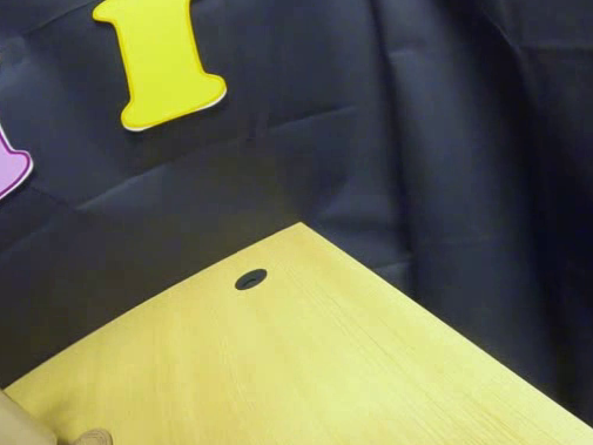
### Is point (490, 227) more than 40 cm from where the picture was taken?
Yes

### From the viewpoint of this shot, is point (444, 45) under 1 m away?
Yes

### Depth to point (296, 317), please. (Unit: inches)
~17.4 in

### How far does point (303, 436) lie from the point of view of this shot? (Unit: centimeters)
~26.5 cm

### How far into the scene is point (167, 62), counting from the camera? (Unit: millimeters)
~535 mm

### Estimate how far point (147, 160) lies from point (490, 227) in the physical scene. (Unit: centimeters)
~58.1 cm

